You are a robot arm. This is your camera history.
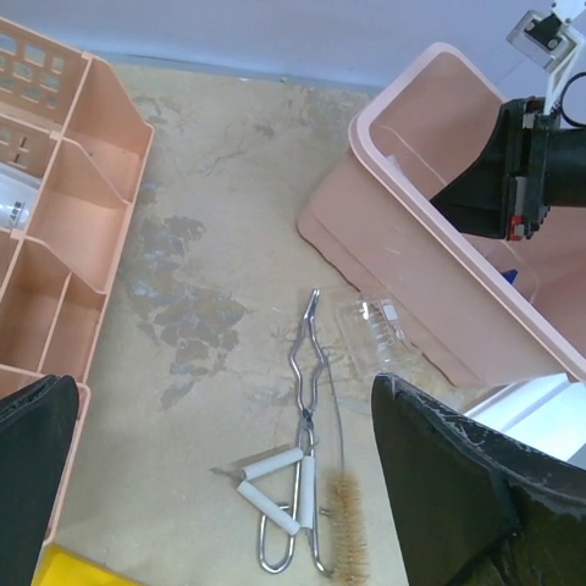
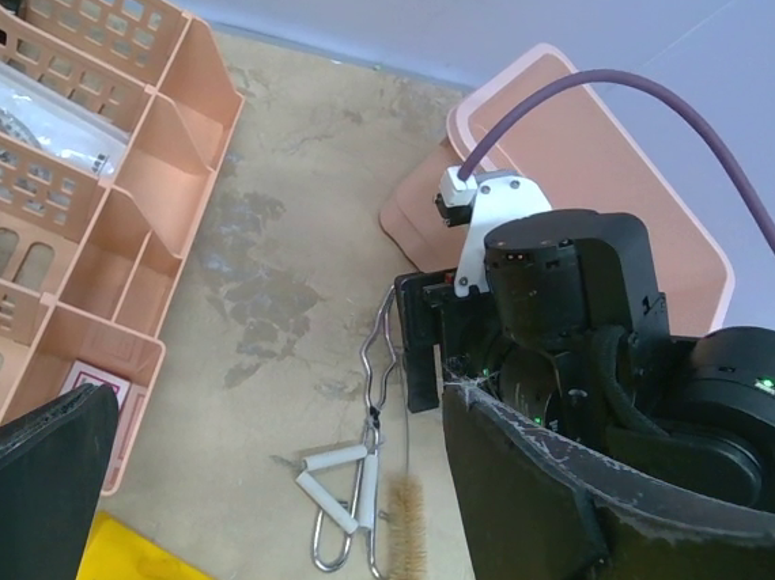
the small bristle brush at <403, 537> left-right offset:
Right: 81 mm
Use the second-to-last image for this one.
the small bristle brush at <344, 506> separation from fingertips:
317 mm
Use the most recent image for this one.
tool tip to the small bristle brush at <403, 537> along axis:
83 mm
